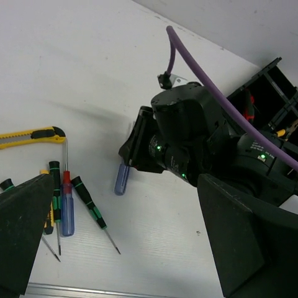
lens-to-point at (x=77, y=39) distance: 52.2 cm
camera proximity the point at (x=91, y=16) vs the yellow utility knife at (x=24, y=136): the yellow utility knife at (x=24, y=136)
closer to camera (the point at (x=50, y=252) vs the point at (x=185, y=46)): the point at (x=50, y=252)
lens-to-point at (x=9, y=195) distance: 10.2 cm
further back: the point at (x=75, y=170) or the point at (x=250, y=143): the point at (x=75, y=170)
